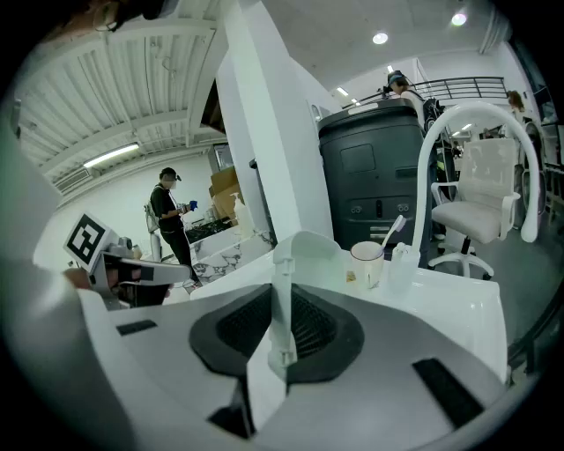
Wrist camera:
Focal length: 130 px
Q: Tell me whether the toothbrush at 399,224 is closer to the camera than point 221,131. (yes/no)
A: yes
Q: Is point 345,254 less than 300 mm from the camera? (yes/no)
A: no
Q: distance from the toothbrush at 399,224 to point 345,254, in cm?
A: 20.5 cm
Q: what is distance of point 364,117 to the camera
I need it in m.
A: 0.439 m
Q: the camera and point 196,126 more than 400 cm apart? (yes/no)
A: no
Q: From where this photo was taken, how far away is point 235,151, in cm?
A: 129.5 cm
